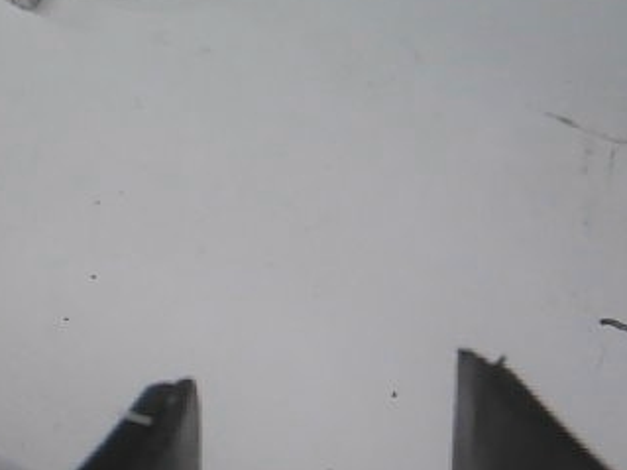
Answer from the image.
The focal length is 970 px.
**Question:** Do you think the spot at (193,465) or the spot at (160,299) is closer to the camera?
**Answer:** It looks like the spot at (193,465) is nearer.

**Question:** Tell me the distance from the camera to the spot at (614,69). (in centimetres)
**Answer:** Looks like 39.1cm.

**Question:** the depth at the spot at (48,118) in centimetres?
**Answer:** Its depth is about 37.8cm.

